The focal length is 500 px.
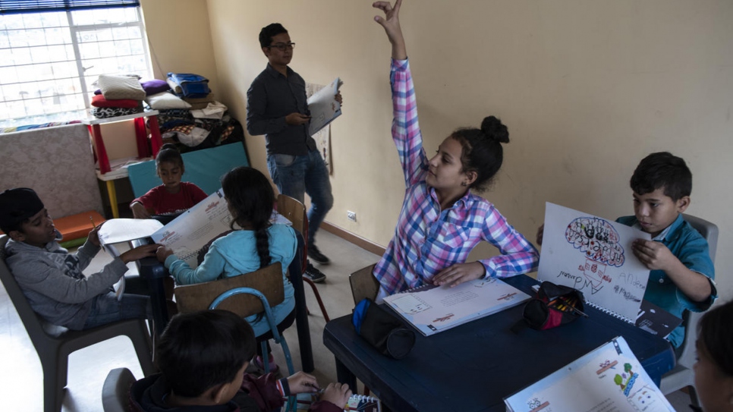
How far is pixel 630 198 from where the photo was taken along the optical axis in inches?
80.4

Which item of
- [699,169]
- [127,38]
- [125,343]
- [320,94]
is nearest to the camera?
[699,169]

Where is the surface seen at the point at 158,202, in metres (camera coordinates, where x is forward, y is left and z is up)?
(2.64, 1.09, 0.02)

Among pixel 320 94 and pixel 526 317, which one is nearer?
pixel 526 317

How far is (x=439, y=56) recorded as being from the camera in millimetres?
2732

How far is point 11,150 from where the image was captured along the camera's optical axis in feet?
13.5

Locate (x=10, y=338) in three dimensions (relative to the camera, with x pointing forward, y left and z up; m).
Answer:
(2.83, 2.00, -0.74)

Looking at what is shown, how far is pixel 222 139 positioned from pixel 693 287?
437 cm

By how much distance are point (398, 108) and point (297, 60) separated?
95.5 inches

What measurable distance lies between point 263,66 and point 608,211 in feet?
10.5

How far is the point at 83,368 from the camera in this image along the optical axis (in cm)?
250

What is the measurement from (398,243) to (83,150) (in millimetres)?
3786

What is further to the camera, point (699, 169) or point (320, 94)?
point (320, 94)

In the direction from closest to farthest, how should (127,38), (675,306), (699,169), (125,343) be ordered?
(675,306), (699,169), (125,343), (127,38)

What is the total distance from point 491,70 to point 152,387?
2052mm

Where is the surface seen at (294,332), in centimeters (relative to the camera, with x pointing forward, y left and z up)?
(276, 39, -69)

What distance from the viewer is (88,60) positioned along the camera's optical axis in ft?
15.6

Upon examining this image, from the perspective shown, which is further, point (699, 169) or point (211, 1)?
point (211, 1)

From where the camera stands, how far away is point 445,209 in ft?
5.37

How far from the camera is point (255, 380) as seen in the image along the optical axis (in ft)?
4.21

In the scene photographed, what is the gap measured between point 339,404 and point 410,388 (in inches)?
9.3

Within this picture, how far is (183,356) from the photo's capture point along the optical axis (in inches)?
42.0

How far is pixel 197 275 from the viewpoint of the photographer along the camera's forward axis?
5.87 feet
